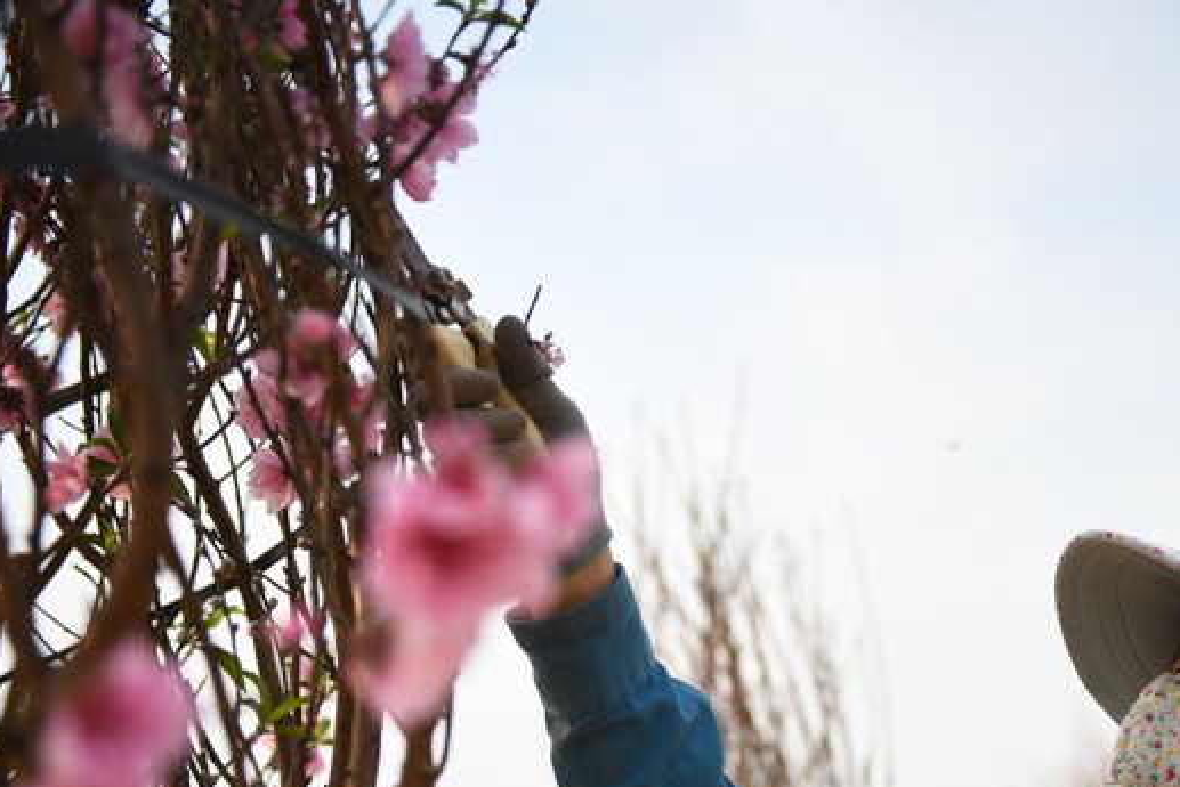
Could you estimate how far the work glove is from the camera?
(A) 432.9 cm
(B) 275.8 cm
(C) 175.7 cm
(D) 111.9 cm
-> (D)
